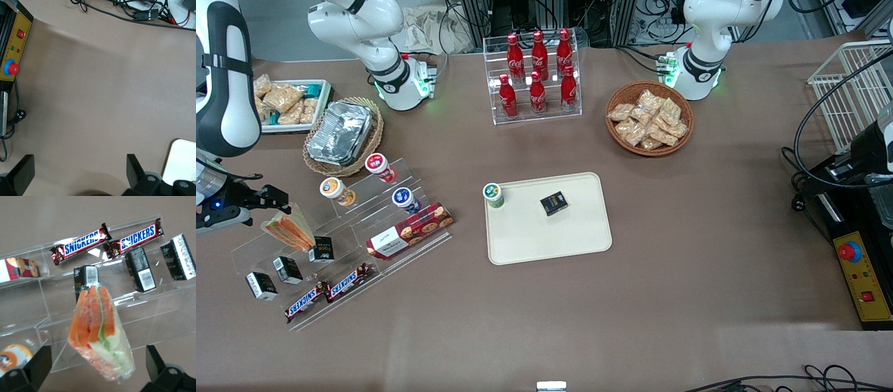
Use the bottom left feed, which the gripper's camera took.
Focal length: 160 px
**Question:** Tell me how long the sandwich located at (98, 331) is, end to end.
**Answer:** Approx. 0.135 metres

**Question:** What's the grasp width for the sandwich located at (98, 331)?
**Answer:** Approx. 0.055 metres

